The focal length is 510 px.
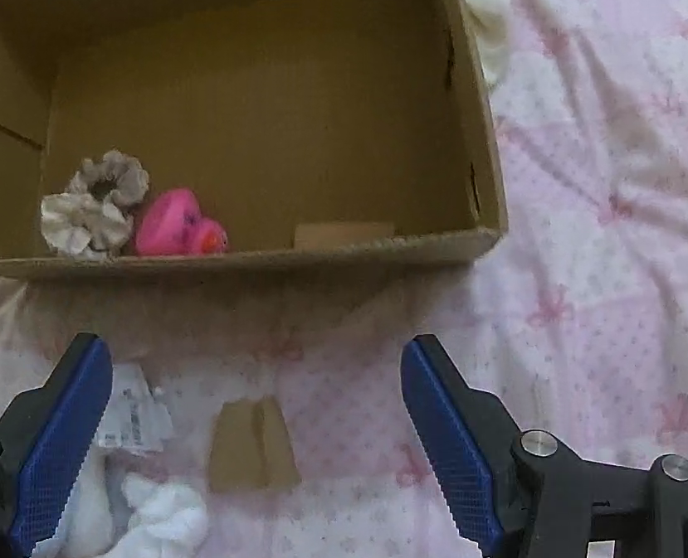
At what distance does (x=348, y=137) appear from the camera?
270 mm

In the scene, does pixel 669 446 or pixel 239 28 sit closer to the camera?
pixel 669 446

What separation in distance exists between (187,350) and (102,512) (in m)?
0.094

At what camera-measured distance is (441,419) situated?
9.7 centimetres

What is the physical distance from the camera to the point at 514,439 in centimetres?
8.4

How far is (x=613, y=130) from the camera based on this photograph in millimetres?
276

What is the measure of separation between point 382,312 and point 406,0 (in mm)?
183

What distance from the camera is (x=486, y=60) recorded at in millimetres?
302

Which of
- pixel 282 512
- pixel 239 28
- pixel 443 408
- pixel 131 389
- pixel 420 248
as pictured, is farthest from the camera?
pixel 239 28

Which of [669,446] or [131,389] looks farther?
[131,389]

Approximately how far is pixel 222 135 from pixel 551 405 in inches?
8.84

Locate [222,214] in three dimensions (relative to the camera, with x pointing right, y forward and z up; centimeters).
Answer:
(-6.6, 27.4, 3.5)

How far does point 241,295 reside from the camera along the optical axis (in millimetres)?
260

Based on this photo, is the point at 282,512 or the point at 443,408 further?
the point at 282,512

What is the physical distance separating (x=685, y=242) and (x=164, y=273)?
274 millimetres

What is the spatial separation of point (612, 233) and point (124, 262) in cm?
24.1

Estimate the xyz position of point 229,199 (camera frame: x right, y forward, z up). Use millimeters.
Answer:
(-63, 275, 44)

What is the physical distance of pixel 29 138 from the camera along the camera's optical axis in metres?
0.289

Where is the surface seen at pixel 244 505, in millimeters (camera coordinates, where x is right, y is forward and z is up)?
(-40, 208, -101)

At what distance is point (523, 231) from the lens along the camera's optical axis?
251mm

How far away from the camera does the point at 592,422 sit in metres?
0.200

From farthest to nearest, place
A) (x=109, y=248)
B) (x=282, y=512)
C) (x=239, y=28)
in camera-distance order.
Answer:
1. (x=239, y=28)
2. (x=109, y=248)
3. (x=282, y=512)

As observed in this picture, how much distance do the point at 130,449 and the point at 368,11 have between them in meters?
0.270
